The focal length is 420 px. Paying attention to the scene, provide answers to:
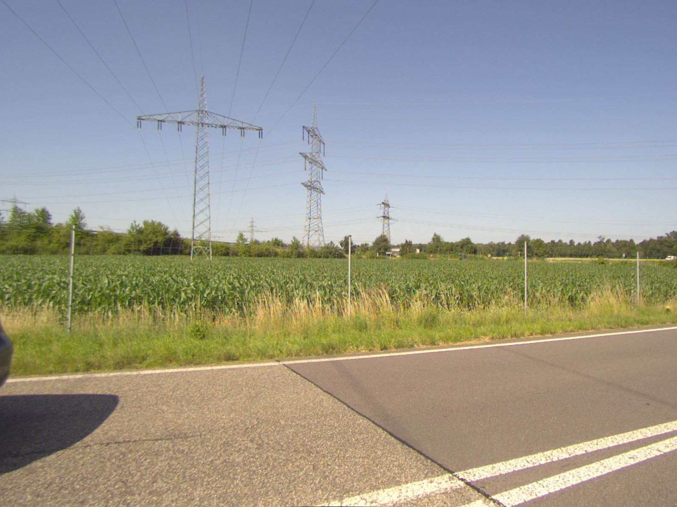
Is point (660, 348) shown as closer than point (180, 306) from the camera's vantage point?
Yes

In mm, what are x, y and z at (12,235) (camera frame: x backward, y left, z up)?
(-76803, 60470, 3247)

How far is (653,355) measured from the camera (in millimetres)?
6567

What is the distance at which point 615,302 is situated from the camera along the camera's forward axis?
1239 centimetres

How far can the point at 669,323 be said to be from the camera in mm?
10310

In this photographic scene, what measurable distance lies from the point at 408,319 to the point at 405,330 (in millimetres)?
752

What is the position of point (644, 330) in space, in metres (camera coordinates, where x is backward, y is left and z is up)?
(-8.93, -6.52, -1.58)

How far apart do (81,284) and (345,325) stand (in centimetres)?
841

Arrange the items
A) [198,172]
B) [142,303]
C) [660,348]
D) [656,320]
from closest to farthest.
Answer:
[660,348]
[656,320]
[142,303]
[198,172]

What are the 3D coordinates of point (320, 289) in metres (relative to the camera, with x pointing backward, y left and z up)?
(-12.36, 0.56, -1.03)

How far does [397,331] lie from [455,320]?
60.2 inches

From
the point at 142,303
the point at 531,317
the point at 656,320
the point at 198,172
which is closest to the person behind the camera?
the point at 531,317

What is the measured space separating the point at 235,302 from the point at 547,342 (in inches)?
301

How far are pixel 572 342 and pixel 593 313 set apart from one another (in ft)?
12.1

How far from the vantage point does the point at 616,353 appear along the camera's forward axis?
667 centimetres

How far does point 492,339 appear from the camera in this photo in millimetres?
7726

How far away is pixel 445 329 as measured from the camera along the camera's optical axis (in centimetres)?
796

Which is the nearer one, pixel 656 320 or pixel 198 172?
pixel 656 320

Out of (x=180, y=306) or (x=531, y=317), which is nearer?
(x=531, y=317)

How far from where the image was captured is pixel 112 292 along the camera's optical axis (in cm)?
1158

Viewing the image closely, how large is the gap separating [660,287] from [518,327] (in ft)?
52.9

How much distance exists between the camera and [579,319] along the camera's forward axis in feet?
31.8

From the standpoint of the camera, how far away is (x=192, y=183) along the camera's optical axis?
234 ft
